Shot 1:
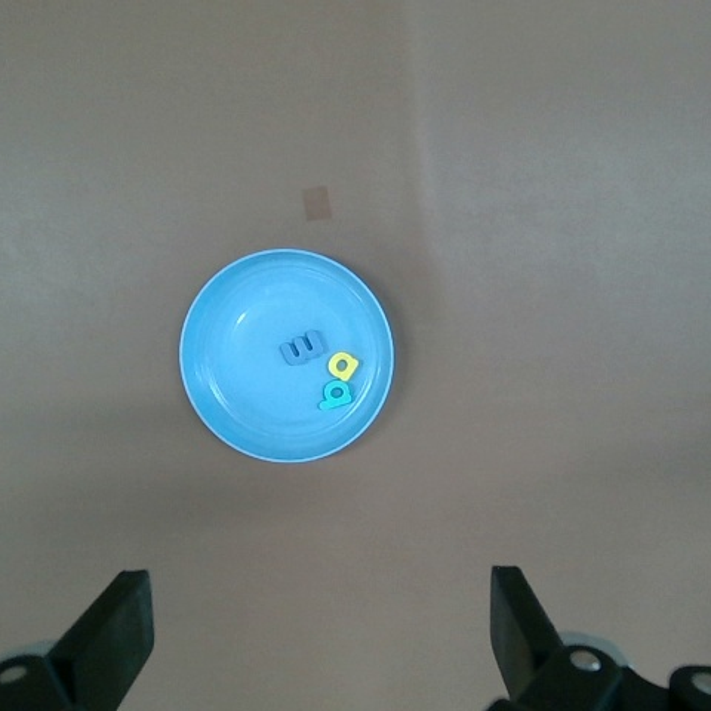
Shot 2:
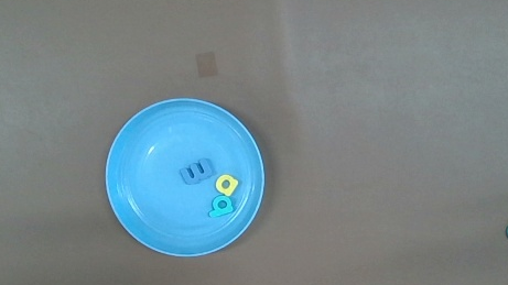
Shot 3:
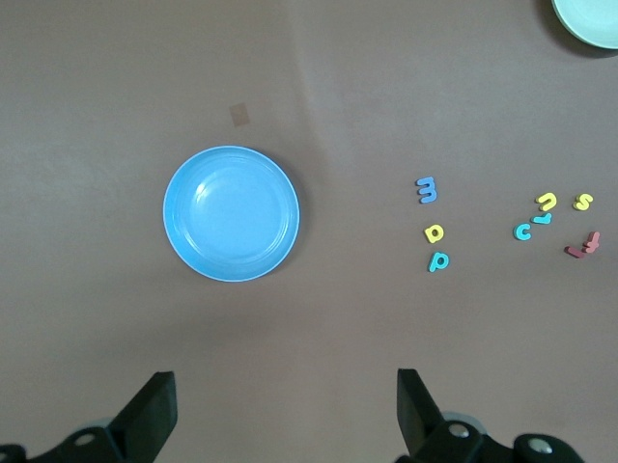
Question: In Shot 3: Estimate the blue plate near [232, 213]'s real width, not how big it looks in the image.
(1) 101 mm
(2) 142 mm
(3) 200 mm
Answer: 3

